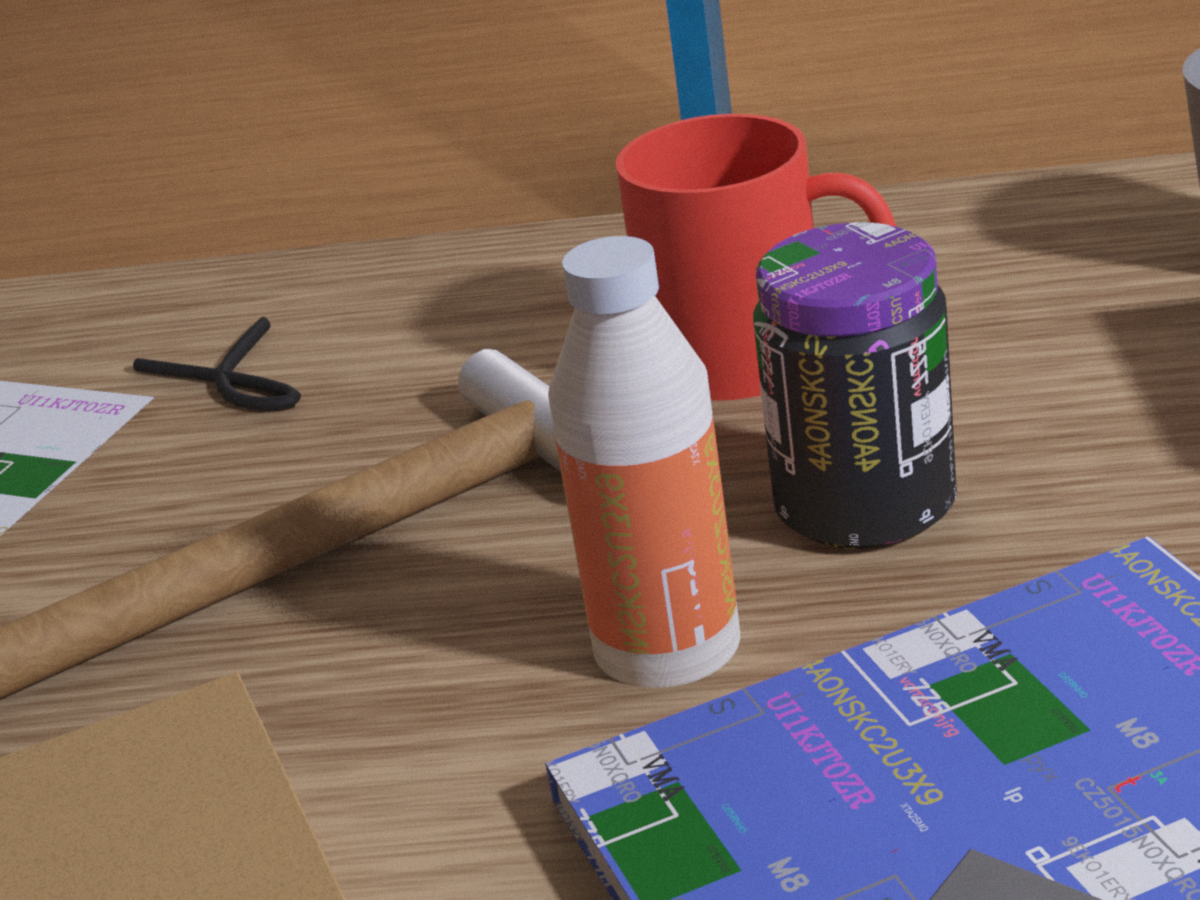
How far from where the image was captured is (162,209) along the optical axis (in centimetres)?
291.2

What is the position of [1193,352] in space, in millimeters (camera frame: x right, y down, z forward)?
(254, -42, 850)

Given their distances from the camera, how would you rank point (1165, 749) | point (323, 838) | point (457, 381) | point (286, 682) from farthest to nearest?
point (457, 381) → point (286, 682) → point (323, 838) → point (1165, 749)

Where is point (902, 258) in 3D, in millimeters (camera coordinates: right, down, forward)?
(110, -70, 724)

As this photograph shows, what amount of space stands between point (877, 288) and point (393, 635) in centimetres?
22.4

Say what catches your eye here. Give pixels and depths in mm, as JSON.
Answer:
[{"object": "bottle", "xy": [641, 475], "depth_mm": 659}, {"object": "mug", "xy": [724, 225], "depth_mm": 827}]

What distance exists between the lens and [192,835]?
0.60 metres

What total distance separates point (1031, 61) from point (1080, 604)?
2380 millimetres

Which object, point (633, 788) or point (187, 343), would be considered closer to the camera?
point (633, 788)

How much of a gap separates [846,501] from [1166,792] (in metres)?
0.18

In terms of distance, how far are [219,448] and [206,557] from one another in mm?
129

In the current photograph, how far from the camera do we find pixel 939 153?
8.852 ft

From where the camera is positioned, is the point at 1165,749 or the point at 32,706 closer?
the point at 1165,749

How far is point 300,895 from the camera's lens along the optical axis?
0.57 meters

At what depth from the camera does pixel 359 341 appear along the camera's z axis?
3.177 feet

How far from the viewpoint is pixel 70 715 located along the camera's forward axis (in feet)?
2.43

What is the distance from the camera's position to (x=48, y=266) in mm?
2793

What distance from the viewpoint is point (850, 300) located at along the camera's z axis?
703mm
